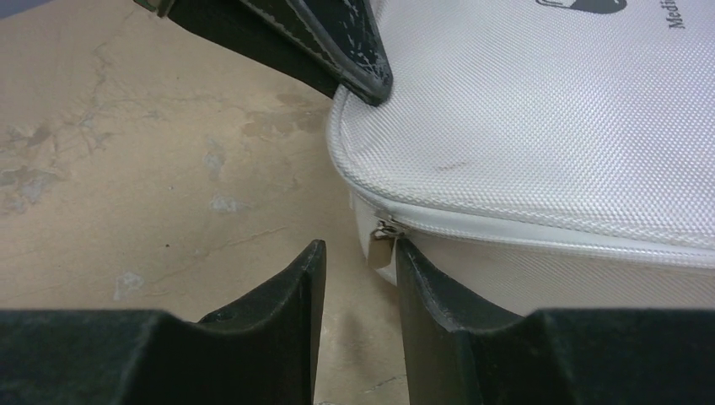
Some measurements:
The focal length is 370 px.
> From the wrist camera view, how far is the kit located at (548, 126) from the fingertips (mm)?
Around 82 mm.
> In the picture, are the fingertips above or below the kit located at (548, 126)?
Below.
